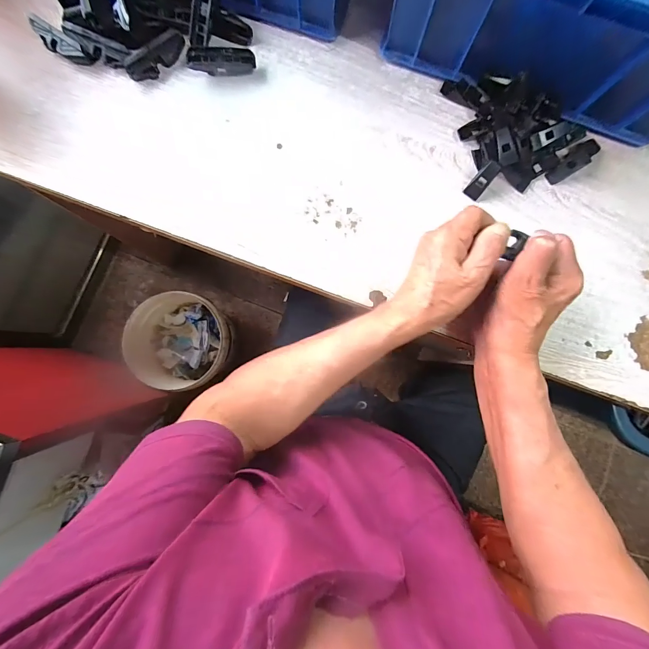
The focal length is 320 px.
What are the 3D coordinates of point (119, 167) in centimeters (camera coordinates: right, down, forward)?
(-22.9, -17.6, 36.1)

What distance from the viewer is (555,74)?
336 millimetres

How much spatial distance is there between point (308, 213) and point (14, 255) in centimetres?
126.2

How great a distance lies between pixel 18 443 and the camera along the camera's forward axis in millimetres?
417

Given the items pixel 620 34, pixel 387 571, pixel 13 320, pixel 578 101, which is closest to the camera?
pixel 387 571

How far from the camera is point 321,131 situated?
37.1 centimetres

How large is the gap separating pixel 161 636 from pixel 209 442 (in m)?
0.137

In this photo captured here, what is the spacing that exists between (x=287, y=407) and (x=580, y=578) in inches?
10.58

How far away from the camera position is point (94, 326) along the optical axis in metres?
1.073

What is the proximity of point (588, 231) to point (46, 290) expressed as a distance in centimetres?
163.4

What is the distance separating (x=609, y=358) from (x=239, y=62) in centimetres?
52.5

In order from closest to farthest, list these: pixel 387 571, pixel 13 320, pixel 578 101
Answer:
1. pixel 387 571
2. pixel 578 101
3. pixel 13 320

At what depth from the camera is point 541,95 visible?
1.106 feet

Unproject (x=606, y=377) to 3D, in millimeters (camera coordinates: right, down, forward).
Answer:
(306, 58, 350)

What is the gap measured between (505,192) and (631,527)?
4.338 feet

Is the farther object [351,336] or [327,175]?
[327,175]

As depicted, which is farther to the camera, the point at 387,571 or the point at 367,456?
the point at 367,456

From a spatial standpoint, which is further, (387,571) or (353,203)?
(353,203)

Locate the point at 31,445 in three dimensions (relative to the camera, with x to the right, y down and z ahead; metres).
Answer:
(-0.405, 0.167, 0.445)

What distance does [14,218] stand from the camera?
3.402 feet

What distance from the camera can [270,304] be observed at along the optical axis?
1.152 metres

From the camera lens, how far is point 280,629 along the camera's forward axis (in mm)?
147

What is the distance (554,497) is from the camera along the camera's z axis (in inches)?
10.42
